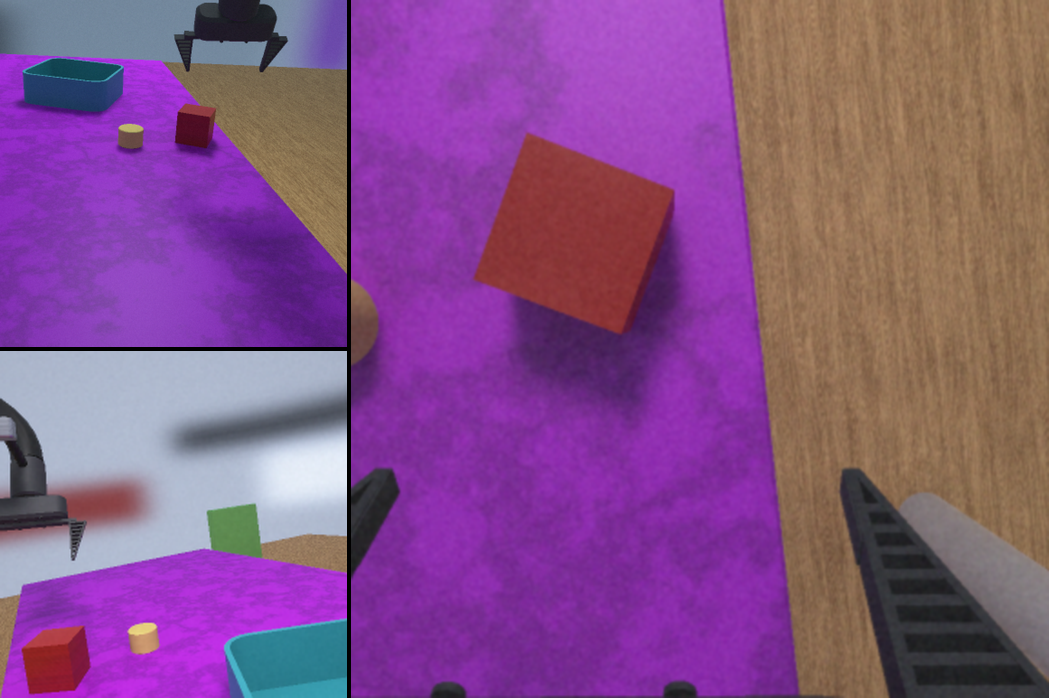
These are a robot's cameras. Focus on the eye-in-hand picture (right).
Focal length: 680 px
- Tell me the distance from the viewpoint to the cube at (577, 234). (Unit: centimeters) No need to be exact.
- 24cm
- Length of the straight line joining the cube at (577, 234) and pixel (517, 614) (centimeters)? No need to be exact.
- 17cm
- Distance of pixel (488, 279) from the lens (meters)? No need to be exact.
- 0.24m
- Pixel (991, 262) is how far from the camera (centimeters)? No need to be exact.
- 107cm
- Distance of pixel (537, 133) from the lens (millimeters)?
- 293mm
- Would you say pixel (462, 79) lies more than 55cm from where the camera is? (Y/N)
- N
